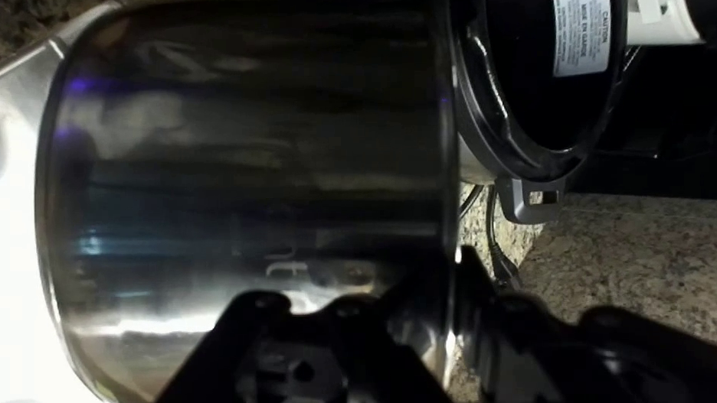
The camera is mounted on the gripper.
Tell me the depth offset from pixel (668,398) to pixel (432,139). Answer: about 4.0 centimetres
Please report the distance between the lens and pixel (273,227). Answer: about 14.7 centimetres
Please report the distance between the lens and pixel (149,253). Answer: about 14.7 centimetres
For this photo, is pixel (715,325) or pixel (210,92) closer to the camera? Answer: pixel (210,92)
